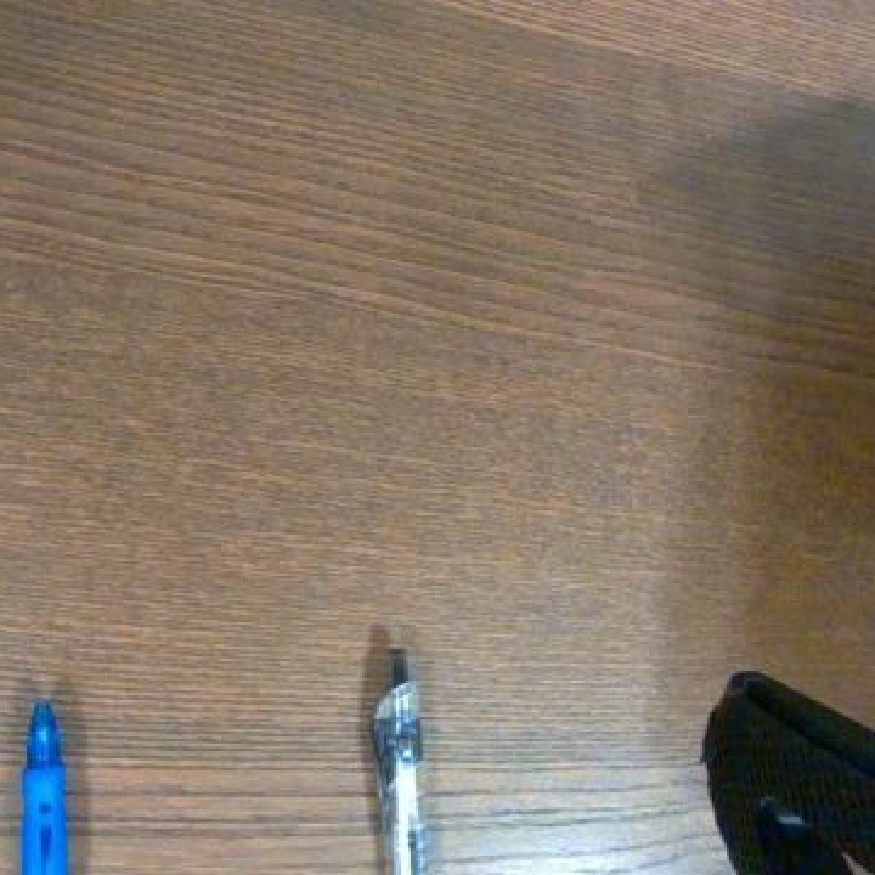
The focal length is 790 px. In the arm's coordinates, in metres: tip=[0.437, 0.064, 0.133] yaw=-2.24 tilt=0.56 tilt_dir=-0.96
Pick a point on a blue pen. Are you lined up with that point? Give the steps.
Blue pen: pixel (37, 825)
Spot straight below the gripper: (250, 586)
Error right in the picture ≈ -0.056 m
Error up in the picture ≈ -0.063 m
Picture right, in the arm's axes = (cos(yaw), sin(yaw)) = (cos(-2.24), sin(-2.24)) = (-0.620, -0.784)
Picture up, in the arm's axes = (-sin(yaw), cos(yaw)) = (0.784, -0.620)
Move = error right × picture right + error up × picture up = -0.056 × (-0.620, -0.784) + (-0.063) × (0.784, -0.620) = (-0.015, 0.083) m
Goal = tip + move = (0.437, 0.064) + (-0.015, 0.083) = (0.422, 0.147) m
Distance to move = √((-0.015)² + 0.083²) = 0.084 m
Lined up (within 0.02 m)? 0.084 ≥ 0.02, so no
